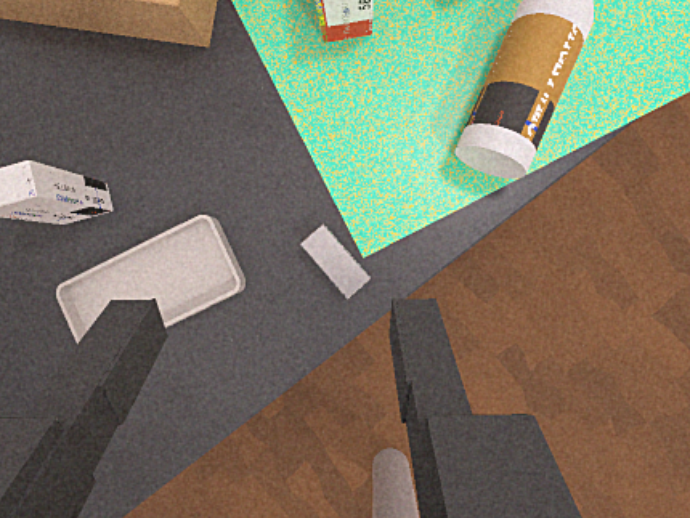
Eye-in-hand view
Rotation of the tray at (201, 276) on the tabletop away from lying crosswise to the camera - 26 deg
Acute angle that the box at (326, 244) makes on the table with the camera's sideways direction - 49 deg
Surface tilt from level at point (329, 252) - 0 deg
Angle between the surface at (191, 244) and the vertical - 90 deg
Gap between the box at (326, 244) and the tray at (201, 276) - 51 mm
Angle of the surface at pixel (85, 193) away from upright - 0 deg
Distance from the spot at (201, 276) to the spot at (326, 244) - 101 mm
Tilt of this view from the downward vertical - 3 deg
